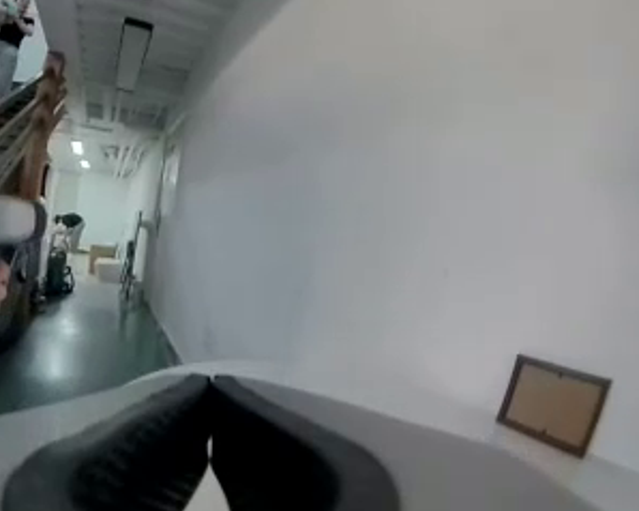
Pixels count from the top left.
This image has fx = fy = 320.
distance from camera to the surface at (84, 134) in m?

About 3.38 m.

distance from camera to the surface at (294, 205) in m?

About 1.23 m.

distance from camera to the surface at (382, 217) in m?

About 0.87 m.

distance from camera to the surface at (119, 119) in m?

About 3.54 m.

